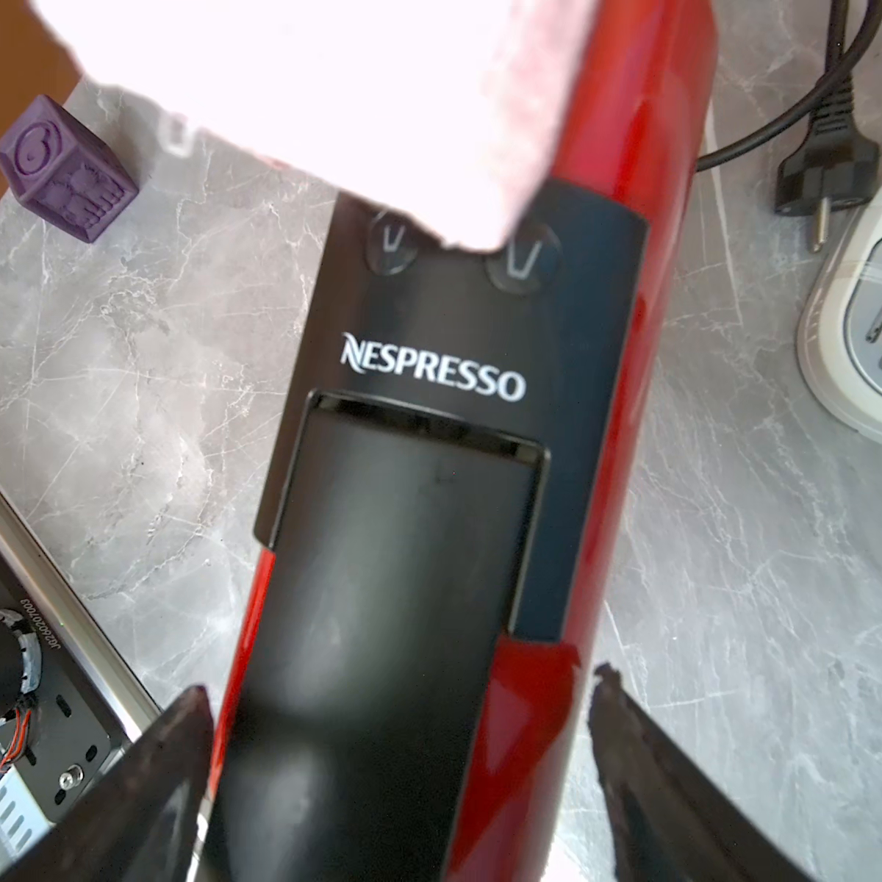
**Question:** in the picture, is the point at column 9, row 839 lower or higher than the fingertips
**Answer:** lower

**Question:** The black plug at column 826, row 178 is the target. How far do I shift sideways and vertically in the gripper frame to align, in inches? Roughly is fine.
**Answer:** 8 right, 3 up

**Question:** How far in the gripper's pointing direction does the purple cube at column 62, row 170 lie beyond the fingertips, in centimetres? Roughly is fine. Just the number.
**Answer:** 30

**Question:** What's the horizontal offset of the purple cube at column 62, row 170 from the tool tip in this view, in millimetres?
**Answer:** 229 left

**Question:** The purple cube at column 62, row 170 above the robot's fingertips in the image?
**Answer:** yes

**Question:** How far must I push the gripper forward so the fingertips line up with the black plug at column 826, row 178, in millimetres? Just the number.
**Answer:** 191

